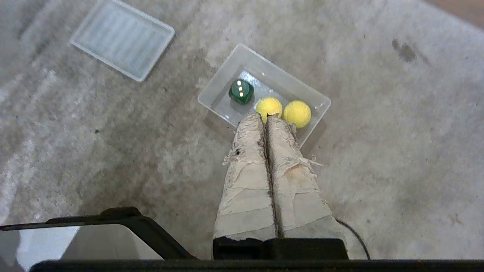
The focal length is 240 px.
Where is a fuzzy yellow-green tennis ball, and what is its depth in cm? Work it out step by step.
Pixel: (296, 110)
Opposite edges: (285, 106), (309, 120)
Apparent span = sqrt((309 - 285)**2 + (120 - 106)**2) = 28 px
Real span ~ 6.4 cm
Depth = focal length * real span / apparent span = 240 * 6.4 / 28 = 54.9 cm
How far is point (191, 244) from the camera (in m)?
0.605
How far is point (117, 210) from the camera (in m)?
0.546
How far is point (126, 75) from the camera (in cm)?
69.5
